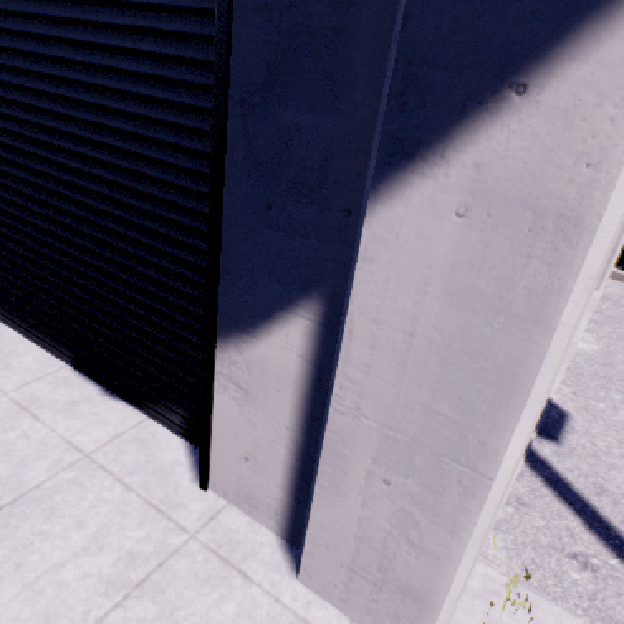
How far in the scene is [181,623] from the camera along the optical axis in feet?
10.7

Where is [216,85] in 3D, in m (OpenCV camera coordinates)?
(-0.53, -1.23, 2.86)

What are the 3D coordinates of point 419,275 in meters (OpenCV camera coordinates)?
(0.47, -0.16, 2.41)

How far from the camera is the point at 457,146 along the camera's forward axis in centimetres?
215

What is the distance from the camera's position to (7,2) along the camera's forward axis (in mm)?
4072

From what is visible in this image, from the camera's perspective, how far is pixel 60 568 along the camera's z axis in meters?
3.46

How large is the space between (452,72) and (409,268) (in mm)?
805

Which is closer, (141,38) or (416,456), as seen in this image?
(416,456)

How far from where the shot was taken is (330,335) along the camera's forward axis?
3068 mm

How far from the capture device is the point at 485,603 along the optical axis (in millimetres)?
3757

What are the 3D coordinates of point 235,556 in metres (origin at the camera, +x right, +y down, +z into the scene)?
(-0.56, 1.77, 3.76)

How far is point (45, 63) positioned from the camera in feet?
13.3

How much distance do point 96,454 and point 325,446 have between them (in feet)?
7.83

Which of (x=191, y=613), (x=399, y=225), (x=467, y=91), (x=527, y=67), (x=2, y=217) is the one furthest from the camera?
(x=2, y=217)

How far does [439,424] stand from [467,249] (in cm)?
88

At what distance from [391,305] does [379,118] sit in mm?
833

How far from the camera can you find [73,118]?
4.10 m

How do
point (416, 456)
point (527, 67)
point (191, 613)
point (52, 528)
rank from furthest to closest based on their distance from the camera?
1. point (52, 528)
2. point (191, 613)
3. point (416, 456)
4. point (527, 67)

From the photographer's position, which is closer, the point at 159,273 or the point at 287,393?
the point at 287,393

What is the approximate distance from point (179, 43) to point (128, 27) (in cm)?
48

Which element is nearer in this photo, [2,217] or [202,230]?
[202,230]

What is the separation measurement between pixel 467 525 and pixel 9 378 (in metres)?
4.56

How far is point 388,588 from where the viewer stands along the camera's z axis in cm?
320
